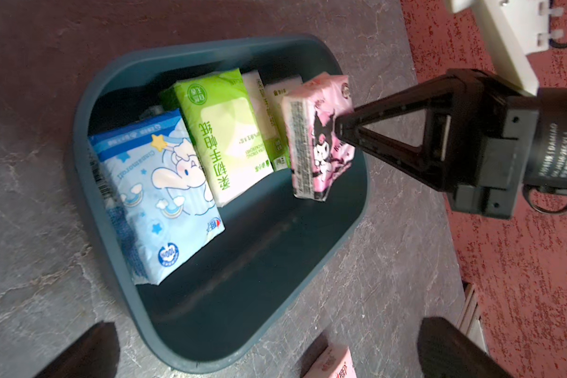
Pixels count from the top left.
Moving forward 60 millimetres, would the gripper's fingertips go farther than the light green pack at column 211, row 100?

No.

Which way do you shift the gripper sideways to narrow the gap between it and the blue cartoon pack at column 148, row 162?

Left.

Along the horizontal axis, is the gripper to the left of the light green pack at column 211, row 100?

No.

